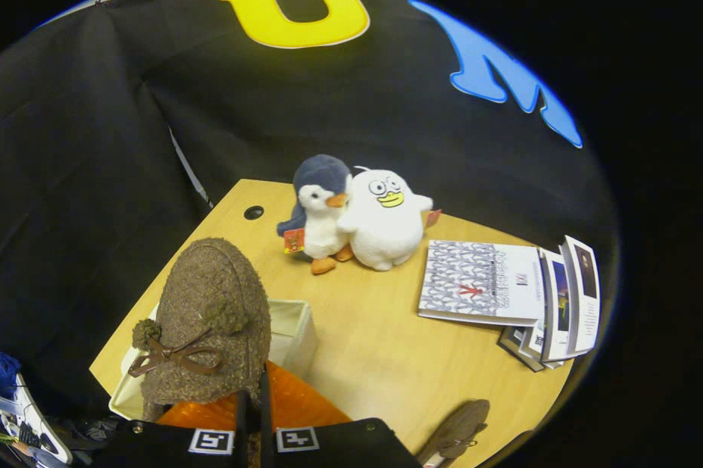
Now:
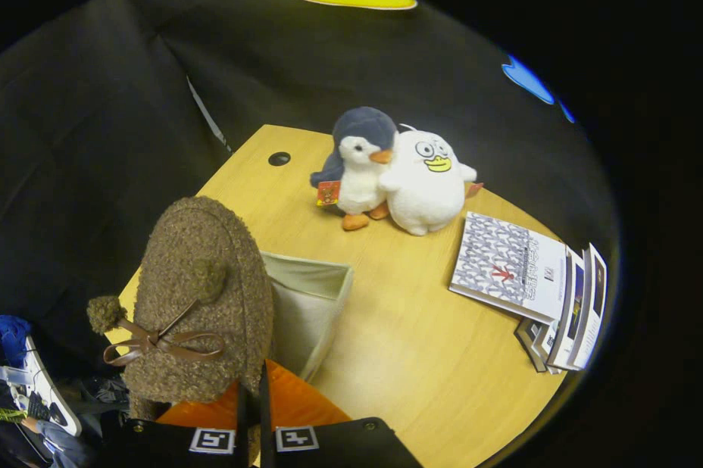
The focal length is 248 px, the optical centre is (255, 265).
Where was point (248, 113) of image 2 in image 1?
[226, 168]
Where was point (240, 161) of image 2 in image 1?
[218, 217]
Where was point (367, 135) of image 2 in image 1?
[321, 182]
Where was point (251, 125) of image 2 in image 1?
[229, 180]
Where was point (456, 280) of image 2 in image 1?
[423, 305]
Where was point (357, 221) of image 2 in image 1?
[324, 265]
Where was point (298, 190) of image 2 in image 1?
[271, 240]
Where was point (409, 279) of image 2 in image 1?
[378, 311]
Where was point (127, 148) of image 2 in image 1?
[115, 200]
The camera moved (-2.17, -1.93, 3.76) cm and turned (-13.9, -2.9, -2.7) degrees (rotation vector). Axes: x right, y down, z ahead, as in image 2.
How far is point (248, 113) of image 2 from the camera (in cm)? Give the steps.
Same point in image 1: (226, 168)
Lens distortion: too large to triangulate
Depth: about 70.5 cm
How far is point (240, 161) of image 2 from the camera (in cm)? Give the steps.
Same point in image 1: (218, 217)
Lens distortion: too large to triangulate
Depth: about 61.8 cm
